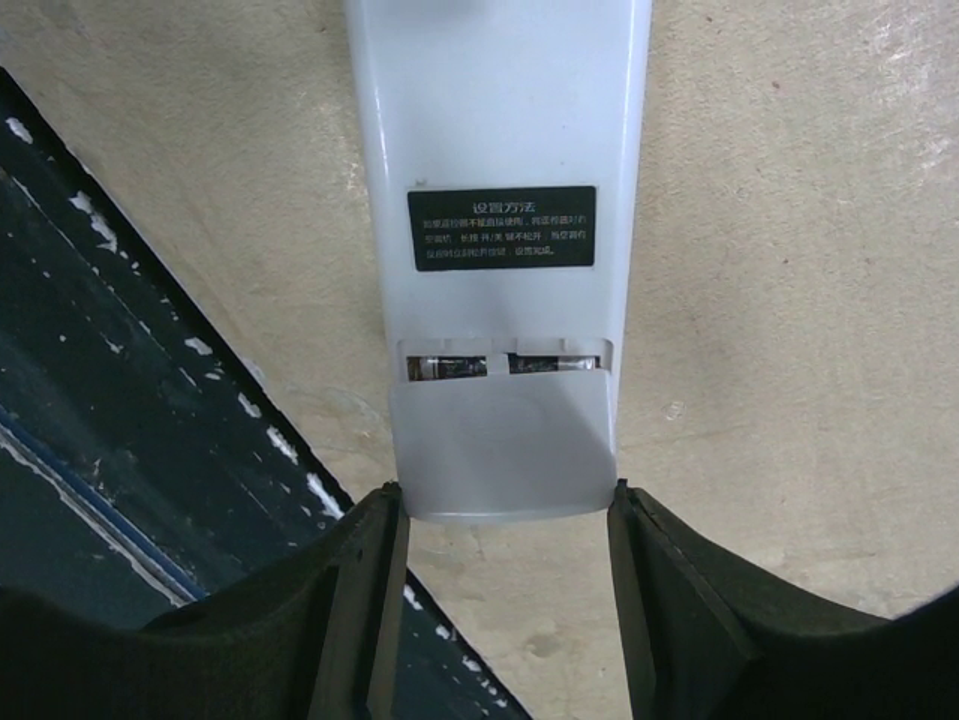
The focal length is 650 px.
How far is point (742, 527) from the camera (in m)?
0.200
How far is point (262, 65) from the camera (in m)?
0.130
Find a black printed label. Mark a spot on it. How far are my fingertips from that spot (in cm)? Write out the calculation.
Where the fingertips would meet: pixel (511, 484), depth: about 14.8 cm
Black printed label: pixel (478, 228), depth: about 12.9 cm
Ahead = object depth - fingertip depth = 12.9 - 14.8 = -1.9 cm
Right of the fingertips: about -0.6 cm
Down from the fingertips: about -5.4 cm
Distance = sqrt(ahead^2 + right^2 + down^2) = sqrt((-1.9)^2 + (-0.6)^2 + (-5.4)^2) = 5.8 cm
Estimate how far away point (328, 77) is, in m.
0.132
